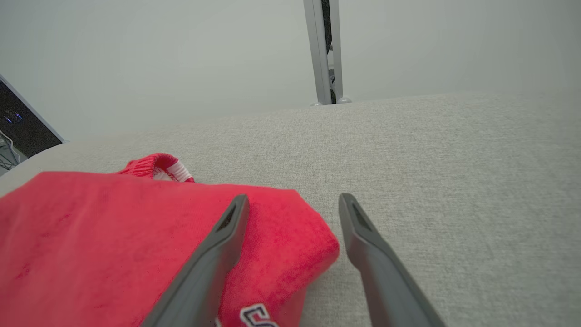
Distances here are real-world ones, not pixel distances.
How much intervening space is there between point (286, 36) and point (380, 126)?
0.38 m

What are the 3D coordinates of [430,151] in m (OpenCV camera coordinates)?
(0.118, -0.026, 0.187)

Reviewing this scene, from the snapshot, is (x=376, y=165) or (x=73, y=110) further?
(x=73, y=110)

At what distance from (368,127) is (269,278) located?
0.20 m

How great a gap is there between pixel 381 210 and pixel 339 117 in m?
0.15

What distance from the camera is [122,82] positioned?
61.5 centimetres

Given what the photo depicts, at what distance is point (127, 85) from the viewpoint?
619mm

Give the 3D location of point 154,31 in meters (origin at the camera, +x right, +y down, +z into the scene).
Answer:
(-0.319, -0.352, 0.514)

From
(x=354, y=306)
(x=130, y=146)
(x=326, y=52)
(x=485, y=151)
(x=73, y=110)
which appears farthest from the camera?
(x=73, y=110)

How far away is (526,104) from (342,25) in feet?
1.23

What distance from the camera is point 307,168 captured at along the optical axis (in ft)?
0.65

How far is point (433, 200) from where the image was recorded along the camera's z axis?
149 mm

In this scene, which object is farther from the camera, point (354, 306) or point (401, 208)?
point (401, 208)

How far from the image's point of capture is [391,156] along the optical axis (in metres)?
0.19

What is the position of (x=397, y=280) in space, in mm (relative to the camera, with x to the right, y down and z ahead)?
(31, 28, 63)

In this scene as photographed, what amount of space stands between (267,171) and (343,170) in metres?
0.07

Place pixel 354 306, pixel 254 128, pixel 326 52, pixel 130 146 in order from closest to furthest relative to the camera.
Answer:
1. pixel 354 306
2. pixel 254 128
3. pixel 130 146
4. pixel 326 52

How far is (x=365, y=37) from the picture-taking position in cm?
47.2

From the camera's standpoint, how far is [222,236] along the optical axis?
7.9cm

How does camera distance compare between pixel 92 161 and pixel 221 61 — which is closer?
pixel 92 161

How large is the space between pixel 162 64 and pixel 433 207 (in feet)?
2.21

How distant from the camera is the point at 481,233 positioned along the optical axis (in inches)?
4.99

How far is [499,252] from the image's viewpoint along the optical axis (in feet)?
0.38
